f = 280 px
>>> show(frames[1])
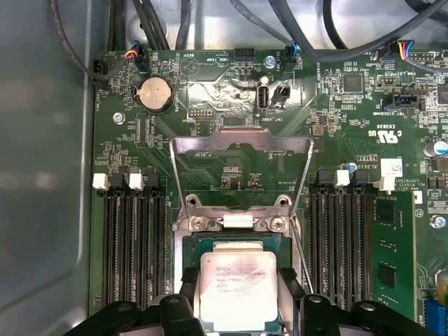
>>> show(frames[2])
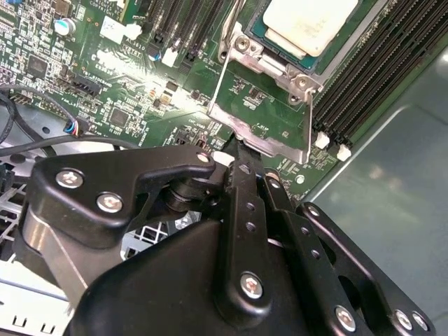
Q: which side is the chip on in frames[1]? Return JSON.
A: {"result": "right"}
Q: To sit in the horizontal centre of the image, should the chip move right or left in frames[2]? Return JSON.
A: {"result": "right"}
